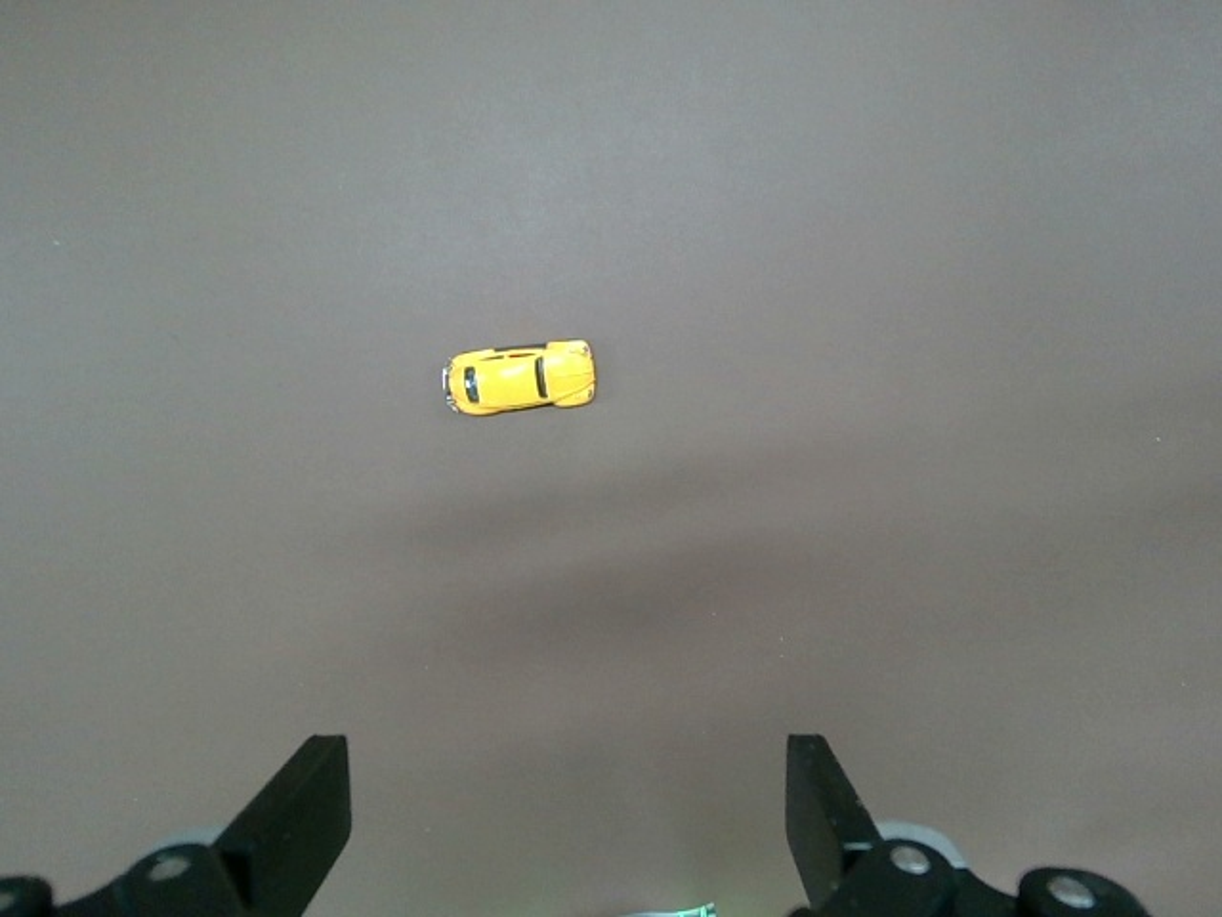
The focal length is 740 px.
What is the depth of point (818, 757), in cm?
13.5
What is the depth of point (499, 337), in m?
0.55
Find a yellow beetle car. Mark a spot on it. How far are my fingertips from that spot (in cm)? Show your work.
Where the fingertips would meet: at (570, 746), depth ≈ 16.4 cm
Yellow beetle car: at (493, 381), depth ≈ 52.8 cm
Forward = object depth − fingertip depth = 52.8 − 16.4 = 36.4 cm
Right of the fingertips ≈ -7.8 cm
Down from the fingertips ≈ -12.3 cm
Total distance = √(forward² + right² + down²) = √(36.4² + (-7.8)² + (-12.3)²) = 39.2 cm
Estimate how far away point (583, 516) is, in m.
0.58
